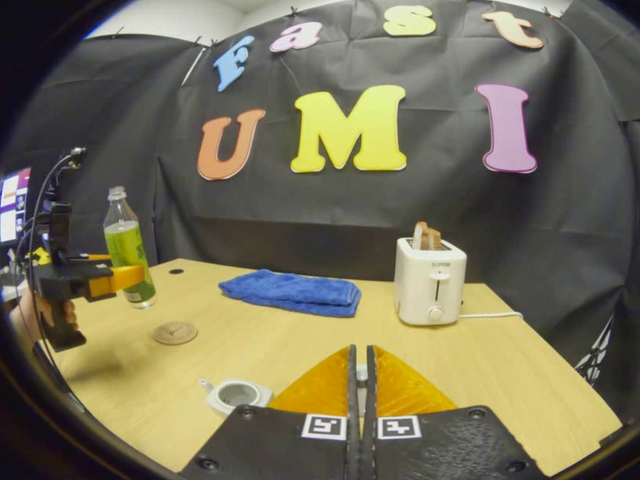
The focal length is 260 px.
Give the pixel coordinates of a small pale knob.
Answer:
(362, 375)

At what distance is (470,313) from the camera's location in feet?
1.522

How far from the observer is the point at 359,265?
0.724 metres

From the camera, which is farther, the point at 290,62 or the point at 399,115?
the point at 290,62

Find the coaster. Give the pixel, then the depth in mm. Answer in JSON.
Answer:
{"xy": [176, 332], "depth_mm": 403}

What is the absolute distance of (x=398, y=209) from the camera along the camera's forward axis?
647 mm

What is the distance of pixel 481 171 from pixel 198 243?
105.8 cm

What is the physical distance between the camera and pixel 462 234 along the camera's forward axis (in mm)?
596

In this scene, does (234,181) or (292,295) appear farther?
(234,181)

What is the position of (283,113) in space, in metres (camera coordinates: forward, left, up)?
(0.767, 0.149, 0.495)

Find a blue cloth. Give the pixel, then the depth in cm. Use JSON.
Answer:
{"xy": [293, 292], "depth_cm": 59.5}

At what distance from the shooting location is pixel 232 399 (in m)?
0.208

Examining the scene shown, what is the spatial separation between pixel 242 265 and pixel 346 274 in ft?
1.292

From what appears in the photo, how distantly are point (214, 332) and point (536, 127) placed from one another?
3.138ft

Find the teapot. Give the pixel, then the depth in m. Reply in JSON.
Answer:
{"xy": [236, 394], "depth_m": 0.214}

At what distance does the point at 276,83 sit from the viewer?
0.770m

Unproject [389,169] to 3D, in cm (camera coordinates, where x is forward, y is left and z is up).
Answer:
(64.5, -18.5, 22.2)

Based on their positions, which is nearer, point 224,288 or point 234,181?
point 224,288

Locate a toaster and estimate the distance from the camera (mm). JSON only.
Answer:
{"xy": [431, 280], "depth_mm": 419}

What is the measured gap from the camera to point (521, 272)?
531 millimetres

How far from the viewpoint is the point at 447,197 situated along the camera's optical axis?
584mm

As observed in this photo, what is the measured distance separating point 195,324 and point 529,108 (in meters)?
1.027
